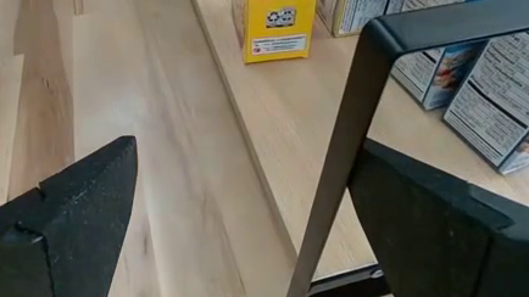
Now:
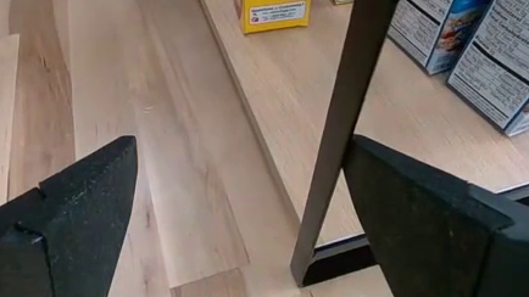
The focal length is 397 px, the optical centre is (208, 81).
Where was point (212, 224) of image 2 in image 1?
[209, 253]
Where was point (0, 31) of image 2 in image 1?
[5, 50]
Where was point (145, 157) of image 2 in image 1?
[144, 181]
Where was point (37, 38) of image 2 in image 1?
[41, 59]
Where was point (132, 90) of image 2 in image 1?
[133, 115]
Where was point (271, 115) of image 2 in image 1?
[270, 146]
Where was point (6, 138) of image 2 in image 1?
[7, 159]
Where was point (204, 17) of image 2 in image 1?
[206, 44]
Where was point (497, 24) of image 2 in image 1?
[492, 66]
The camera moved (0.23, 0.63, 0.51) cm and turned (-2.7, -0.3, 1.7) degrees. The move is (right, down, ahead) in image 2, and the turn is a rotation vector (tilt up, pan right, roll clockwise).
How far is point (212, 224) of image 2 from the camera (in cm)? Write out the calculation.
In image 1: (209, 253)
Lens distortion: small
Without the rotation = (209, 253) rotated by (2.7, 0.3, -1.7) degrees = (216, 231)
Shift in y = 231 - 224 = 7 px, too small to triangulate
Estimated depth ≈ 22.7 cm
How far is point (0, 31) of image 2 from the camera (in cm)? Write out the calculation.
In image 1: (5, 50)
Lens distortion: small
Without the rotation = (5, 50) rotated by (2.7, 0.3, -1.7) degrees = (6, 37)
Shift in x = 6 - 0 = 6 px, too small to triangulate
Estimated depth ≈ 36.3 cm
